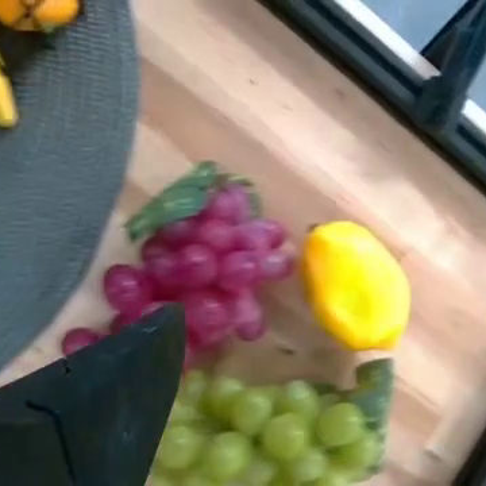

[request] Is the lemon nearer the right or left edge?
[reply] right
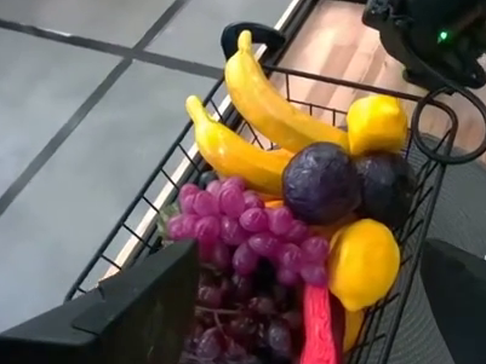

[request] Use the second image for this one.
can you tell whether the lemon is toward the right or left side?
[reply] right
